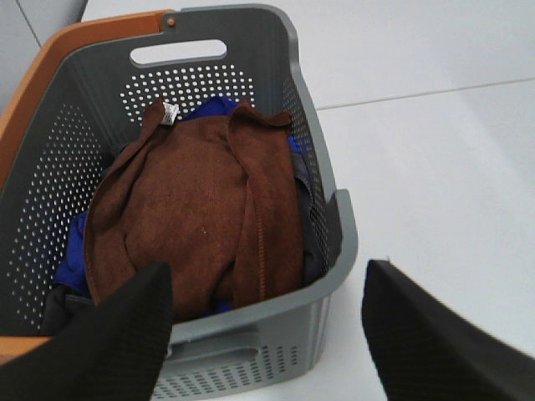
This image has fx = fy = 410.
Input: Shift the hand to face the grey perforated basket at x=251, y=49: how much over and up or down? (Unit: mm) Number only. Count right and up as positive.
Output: [-12, 45]
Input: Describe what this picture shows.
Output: A laundry-style basket holding brown, blue and dark fabric sits on a white surface, with two dark gripper fingers in the foreground.
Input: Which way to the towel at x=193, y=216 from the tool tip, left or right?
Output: left
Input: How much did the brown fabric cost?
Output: The photo can't tell.
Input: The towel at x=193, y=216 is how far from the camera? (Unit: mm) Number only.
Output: 347
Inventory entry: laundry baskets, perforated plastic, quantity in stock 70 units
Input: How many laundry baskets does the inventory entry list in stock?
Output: 70 units
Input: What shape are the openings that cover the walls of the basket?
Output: Most of them are small and round, like dots.
